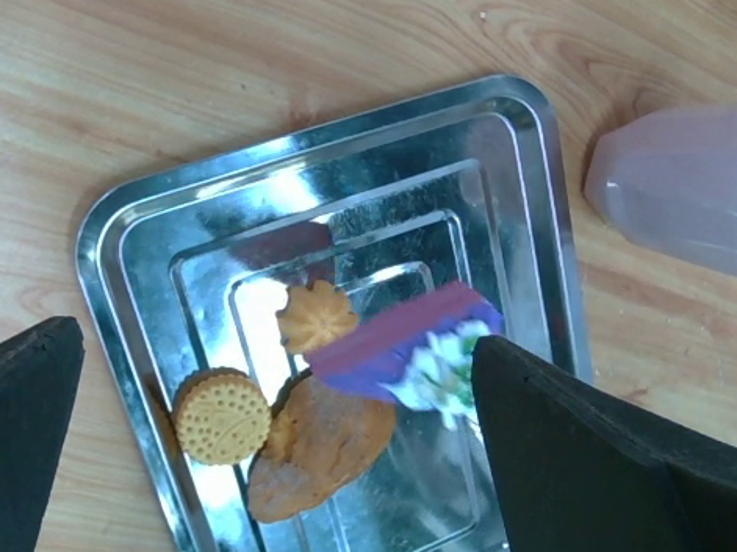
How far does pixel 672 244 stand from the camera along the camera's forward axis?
35.3 centimetres

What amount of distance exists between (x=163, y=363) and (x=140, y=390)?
0.017 m

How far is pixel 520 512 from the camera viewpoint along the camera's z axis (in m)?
0.124

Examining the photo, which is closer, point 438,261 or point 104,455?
point 104,455

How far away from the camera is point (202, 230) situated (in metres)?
0.318

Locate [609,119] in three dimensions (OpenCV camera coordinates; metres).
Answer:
(0.135, -0.089, 0.402)

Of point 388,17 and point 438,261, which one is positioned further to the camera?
point 438,261

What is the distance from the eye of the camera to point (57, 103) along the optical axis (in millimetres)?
281

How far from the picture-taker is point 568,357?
1.368 ft

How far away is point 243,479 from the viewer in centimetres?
35.6

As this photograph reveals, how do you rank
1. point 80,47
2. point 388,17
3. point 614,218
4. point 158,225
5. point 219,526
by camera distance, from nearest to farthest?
point 80,47, point 158,225, point 388,17, point 219,526, point 614,218

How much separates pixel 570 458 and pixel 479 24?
0.974 ft

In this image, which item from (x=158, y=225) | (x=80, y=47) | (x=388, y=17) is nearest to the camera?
(x=80, y=47)

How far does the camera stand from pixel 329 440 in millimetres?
346

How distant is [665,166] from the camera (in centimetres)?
34.1

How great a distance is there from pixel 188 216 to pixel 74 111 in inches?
2.76

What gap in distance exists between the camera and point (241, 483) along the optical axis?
35.7 centimetres

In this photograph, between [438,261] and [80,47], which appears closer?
[80,47]

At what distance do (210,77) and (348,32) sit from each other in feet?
0.236

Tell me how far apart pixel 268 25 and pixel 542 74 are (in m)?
0.155

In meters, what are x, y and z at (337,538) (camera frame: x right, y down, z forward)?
(-0.019, 0.150, 0.389)

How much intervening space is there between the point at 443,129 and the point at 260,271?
0.121 m

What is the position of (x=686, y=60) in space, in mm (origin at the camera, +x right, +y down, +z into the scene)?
(182, -126, 414)
